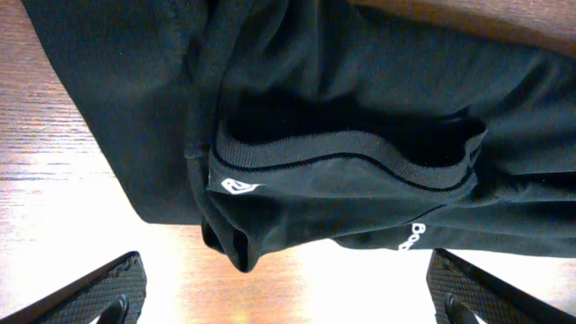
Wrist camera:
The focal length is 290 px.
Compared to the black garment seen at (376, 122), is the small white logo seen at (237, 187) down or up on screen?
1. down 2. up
1. down
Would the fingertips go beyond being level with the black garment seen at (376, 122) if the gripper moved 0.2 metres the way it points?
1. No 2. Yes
2. Yes
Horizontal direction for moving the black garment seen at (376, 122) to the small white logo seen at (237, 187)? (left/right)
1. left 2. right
1. left
